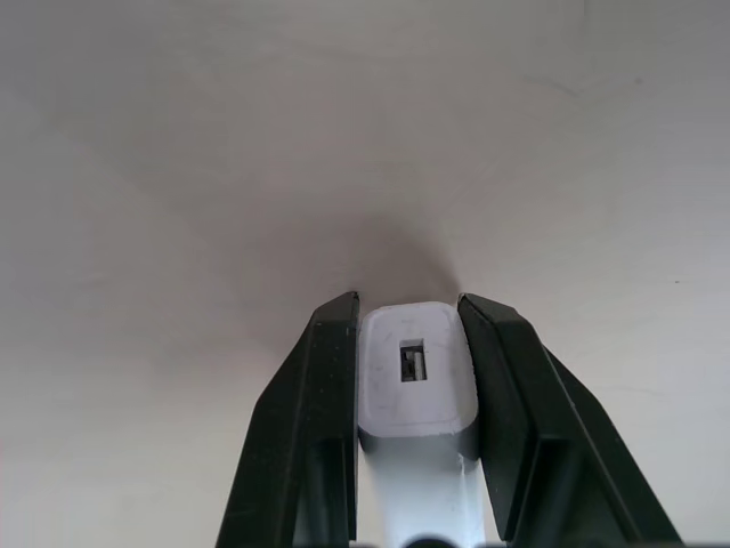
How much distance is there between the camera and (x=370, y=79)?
0.084 meters

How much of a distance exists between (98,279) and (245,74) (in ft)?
0.185

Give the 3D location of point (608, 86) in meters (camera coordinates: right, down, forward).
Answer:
(0.049, -0.038, 0.088)

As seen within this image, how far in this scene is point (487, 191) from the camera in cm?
9.7

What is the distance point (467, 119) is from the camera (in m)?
0.089

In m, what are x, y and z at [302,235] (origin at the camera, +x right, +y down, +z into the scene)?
(-0.013, -0.009, 0.098)

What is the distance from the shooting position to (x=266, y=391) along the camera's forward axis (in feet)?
0.235

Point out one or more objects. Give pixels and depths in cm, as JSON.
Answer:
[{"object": "white charger", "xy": [416, 371], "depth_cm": 8.3}]

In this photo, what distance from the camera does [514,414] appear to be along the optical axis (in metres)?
0.066

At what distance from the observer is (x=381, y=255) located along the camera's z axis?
10.3cm

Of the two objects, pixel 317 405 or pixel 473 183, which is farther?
pixel 473 183

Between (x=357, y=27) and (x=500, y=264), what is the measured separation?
0.193ft

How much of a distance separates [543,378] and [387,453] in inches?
1.15

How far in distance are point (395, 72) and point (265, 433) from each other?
0.067 meters

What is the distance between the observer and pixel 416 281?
4.20 inches

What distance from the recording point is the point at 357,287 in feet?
0.350
